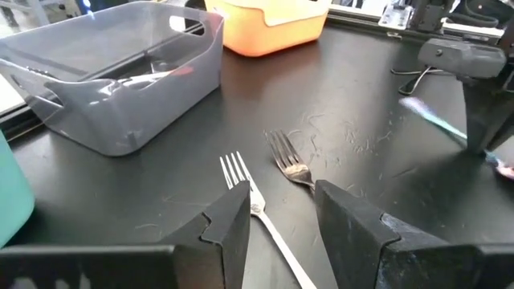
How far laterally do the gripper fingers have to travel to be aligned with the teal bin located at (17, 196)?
Left 17.0 centimeters.
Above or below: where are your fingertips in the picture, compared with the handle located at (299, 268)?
Above.
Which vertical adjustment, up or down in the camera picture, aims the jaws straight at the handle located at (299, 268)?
Down.
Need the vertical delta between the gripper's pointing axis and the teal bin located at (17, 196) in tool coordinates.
Down 3.3 centimeters.
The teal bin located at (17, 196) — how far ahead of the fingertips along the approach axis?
5.1 centimeters.
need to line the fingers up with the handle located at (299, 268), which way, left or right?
Right.
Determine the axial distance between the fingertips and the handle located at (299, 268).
3.5 centimeters.
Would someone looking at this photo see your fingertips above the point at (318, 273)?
Yes.
